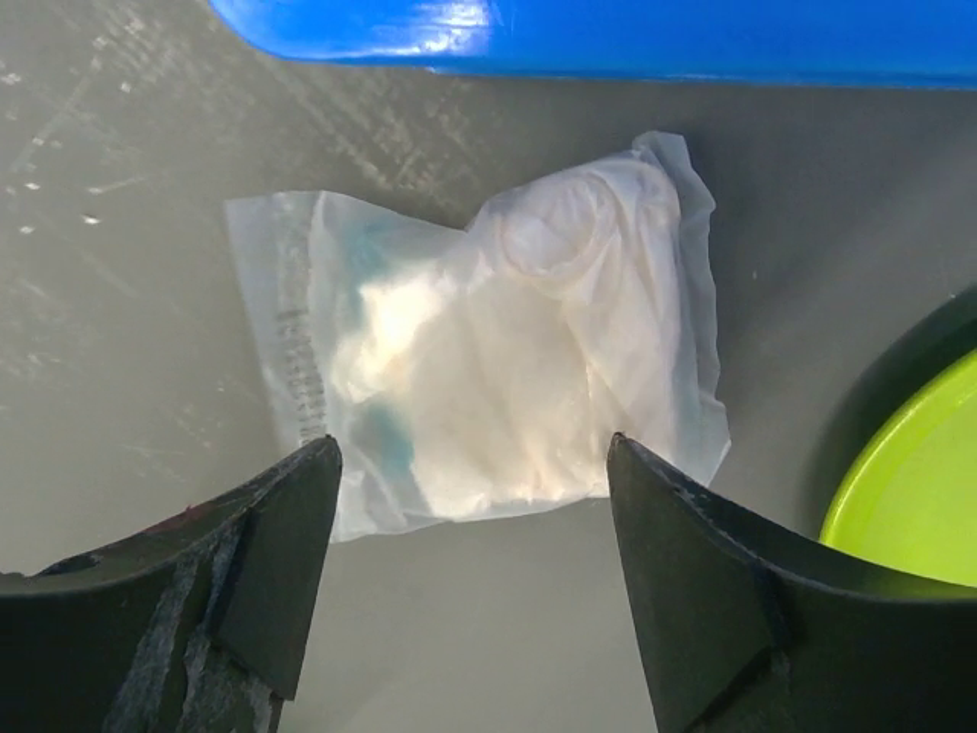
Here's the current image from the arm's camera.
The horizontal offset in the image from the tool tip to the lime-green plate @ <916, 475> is 11.8 cm right.
